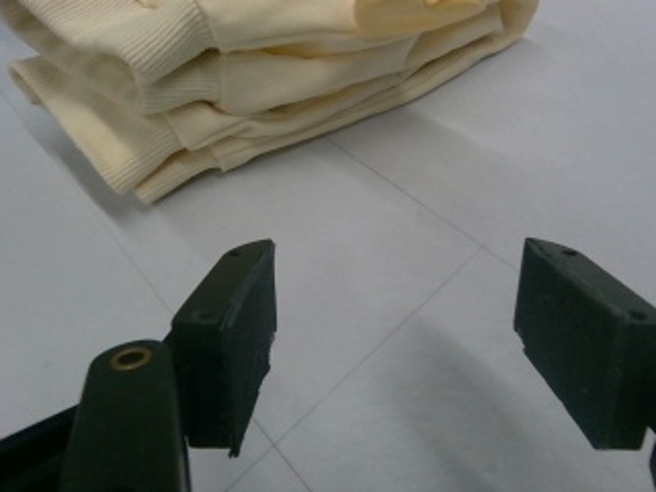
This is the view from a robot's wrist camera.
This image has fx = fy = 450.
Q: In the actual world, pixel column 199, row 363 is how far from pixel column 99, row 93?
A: 6.1 inches or so.
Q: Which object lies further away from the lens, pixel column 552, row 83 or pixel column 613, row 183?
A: I think pixel column 552, row 83.
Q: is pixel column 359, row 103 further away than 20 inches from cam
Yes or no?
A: No
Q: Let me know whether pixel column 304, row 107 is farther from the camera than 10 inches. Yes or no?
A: No
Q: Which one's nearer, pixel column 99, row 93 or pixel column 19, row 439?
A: The closer one is pixel column 19, row 439.
